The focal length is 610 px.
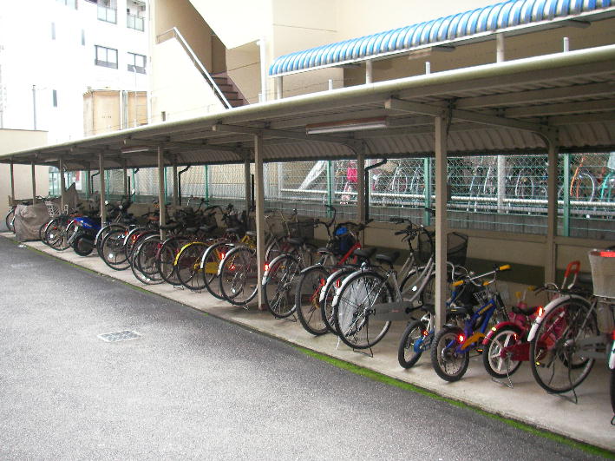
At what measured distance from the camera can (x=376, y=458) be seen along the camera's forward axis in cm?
351

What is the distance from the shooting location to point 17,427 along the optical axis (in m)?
3.96

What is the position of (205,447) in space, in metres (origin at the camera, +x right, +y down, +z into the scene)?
(-0.61, 1.30, 3.67)

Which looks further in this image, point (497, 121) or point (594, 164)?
point (594, 164)

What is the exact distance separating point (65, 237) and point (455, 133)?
30.5ft

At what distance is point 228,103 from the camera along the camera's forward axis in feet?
50.3

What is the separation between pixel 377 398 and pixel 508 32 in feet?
23.4

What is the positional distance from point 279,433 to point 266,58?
11.9 metres

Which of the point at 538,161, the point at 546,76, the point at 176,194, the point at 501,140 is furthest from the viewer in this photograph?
the point at 176,194

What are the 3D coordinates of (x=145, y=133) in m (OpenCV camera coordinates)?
(-2.15, -1.29, 8.12)

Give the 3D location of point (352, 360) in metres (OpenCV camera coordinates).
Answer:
(0.39, 1.12, 5.30)

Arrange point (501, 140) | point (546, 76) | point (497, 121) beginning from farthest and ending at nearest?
point (501, 140) > point (497, 121) > point (546, 76)

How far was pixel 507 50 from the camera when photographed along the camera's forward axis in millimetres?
10273

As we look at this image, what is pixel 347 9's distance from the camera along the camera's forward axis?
46.2 feet

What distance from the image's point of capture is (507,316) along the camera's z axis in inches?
192

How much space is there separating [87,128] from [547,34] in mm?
17064

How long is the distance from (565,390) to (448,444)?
1226 millimetres

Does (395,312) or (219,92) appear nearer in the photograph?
(395,312)

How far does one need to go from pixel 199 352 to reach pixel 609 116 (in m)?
4.20

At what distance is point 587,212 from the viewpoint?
664 centimetres

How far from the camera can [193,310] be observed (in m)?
7.47

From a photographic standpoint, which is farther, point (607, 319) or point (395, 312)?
point (395, 312)

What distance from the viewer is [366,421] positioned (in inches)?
159
